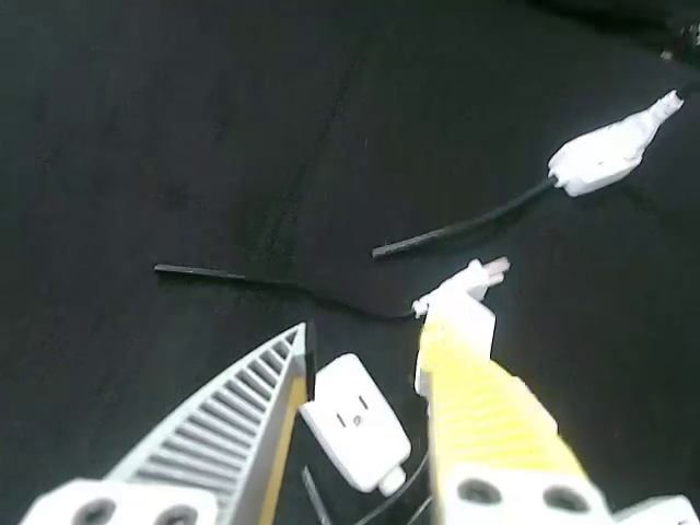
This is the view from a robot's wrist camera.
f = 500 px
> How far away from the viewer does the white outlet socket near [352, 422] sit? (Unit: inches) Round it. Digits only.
8
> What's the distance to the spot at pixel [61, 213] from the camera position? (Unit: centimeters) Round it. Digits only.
24
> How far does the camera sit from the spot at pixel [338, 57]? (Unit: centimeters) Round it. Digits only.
32
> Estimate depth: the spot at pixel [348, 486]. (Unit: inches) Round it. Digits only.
8
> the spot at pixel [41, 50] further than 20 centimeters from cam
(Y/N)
Y
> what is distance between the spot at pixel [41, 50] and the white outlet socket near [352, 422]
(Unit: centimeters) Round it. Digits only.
26
